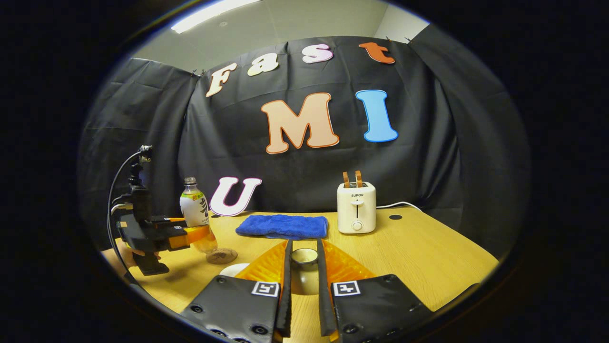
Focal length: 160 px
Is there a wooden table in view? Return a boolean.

true

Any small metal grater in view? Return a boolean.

false

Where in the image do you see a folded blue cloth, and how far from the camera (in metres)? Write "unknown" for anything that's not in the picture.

(x=283, y=226), 0.500 meters

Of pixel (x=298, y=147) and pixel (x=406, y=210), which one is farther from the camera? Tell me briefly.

I think pixel (x=298, y=147).

